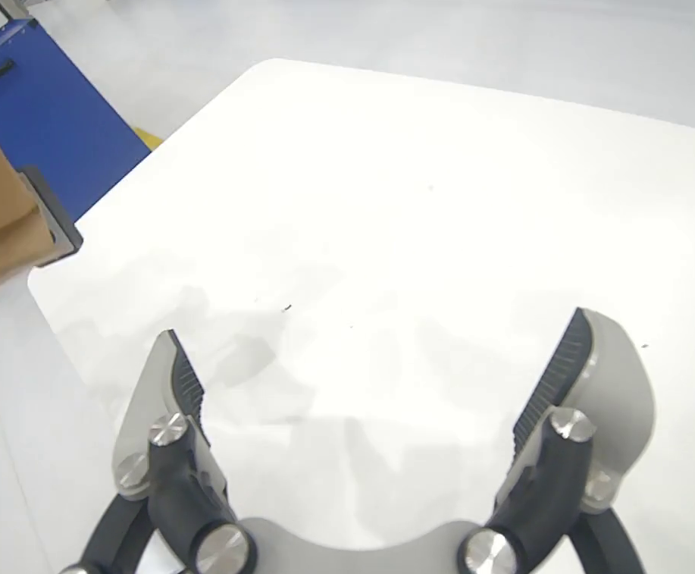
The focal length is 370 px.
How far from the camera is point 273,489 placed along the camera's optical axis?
0.284 meters

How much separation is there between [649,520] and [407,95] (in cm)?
53.9

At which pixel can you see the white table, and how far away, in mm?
(462, 191), 401 mm

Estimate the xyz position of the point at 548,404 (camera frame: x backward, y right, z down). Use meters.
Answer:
(-0.082, 0.047, 0.027)

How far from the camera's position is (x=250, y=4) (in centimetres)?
302.8

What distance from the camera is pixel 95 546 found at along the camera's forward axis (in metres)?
0.069

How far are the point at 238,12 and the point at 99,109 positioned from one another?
7.818ft

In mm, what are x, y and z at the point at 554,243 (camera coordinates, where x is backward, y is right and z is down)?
(-335, 195, -41)

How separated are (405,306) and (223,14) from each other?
12.334 feet

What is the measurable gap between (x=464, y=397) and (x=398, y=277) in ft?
0.435

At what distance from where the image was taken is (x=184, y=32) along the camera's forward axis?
312.0cm

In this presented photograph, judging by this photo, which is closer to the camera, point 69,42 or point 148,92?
point 148,92

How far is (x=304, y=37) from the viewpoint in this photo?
2349mm

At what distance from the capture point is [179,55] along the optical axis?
2.831 meters

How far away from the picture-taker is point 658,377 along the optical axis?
25.1cm

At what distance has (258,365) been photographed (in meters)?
0.353

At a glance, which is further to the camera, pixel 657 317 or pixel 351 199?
pixel 351 199

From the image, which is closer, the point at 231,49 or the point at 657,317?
the point at 657,317
